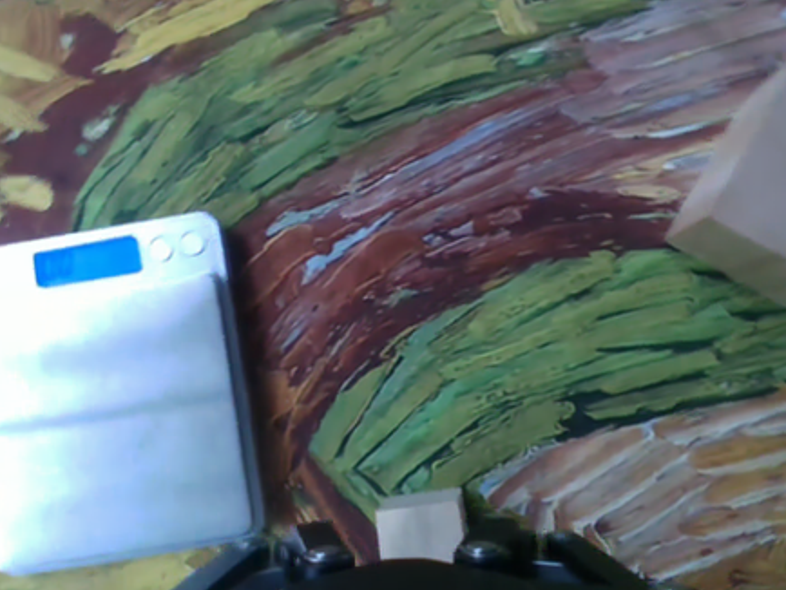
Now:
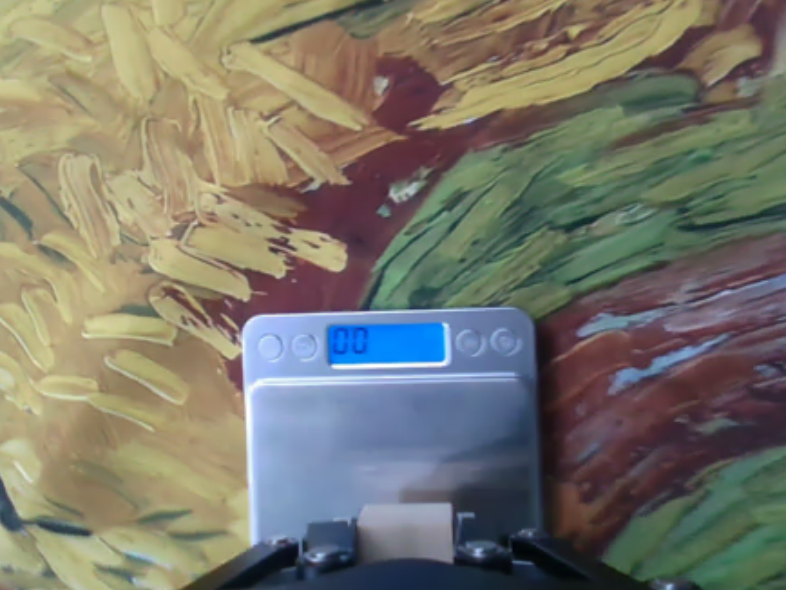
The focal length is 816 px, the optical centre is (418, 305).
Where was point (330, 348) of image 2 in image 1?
[38, 274]
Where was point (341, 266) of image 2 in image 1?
[47, 204]
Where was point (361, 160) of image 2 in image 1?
[53, 106]
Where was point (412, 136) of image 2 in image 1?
[97, 79]
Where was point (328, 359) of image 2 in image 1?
[37, 284]
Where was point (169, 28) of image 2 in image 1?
out of view
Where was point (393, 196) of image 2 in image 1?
[87, 135]
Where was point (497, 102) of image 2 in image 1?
[167, 39]
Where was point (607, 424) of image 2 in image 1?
[305, 311]
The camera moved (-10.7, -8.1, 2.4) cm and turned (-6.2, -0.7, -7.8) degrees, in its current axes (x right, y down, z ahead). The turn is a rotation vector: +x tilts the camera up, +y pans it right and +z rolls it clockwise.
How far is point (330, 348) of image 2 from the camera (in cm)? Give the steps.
In image 1: (38, 274)
Lens distortion: small
With the camera's turn undone = (38, 274) rotated by (6.2, 0.7, 7.8) degrees = (59, 134)
Shift in x = 59 - 330 = -271 px
Pixels from centre = 59 - 418 = -359 px
Depth = (focal length * move right - pixels from centre * move ahead) / shift = (816 * (-10.7) - (-359) * 2.4) / (-271) = (-8731.2 - (-861.6)) / (-271) = -7869.6 / (-271) = 29.0 cm
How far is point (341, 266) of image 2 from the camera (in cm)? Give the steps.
In image 1: (47, 204)
Lens distortion: small
With the camera's turn undone = (47, 204) rotated by (6.2, 0.7, 7.8) degrees = (74, 64)
Shift in x = 74 - 341 = -267 px
Pixels from centre = 74 - 418 = -344 px
Depth = (focal length * move right - pixels from centre * move ahead) / shift = (816 * (-10.7) - (-344) * 2.4) / (-267) = (-8731.2 - (-825.6)) / (-267) = -7905.6 / (-267) = 29.6 cm
